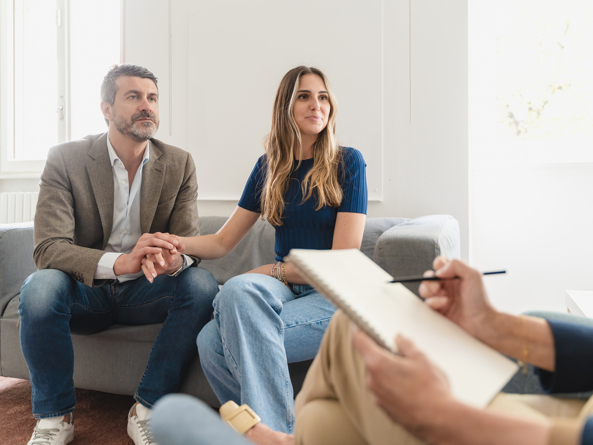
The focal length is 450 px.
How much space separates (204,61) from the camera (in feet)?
8.96

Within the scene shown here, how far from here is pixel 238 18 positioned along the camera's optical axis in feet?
8.61

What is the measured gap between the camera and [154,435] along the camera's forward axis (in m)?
0.44

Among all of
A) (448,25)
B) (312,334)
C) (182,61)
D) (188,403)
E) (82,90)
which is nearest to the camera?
(188,403)

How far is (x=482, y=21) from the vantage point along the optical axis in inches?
89.0

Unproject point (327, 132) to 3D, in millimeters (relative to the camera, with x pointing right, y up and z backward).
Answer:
(118, 338, -1699)

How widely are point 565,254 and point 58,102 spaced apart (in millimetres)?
3513

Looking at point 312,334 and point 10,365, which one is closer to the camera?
point 312,334

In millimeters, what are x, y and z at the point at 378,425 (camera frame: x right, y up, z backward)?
(108, -266, -592)

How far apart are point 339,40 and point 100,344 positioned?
183 centimetres

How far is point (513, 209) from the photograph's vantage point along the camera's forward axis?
85.8 inches

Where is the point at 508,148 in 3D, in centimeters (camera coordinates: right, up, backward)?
(107, 37, -225)

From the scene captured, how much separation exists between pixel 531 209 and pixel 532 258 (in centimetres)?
24

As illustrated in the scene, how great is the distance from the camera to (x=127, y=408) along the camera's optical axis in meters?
1.78

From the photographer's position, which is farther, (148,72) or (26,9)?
(26,9)

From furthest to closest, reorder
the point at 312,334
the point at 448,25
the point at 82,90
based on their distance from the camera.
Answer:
the point at 82,90 > the point at 448,25 > the point at 312,334

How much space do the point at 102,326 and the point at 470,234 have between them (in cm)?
169

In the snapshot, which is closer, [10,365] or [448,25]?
[10,365]

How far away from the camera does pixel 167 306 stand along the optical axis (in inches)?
63.3

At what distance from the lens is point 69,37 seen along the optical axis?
3.46m

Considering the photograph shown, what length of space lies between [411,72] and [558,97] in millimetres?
704

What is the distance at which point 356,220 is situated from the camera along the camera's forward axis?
155 cm

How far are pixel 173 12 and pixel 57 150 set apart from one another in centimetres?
153
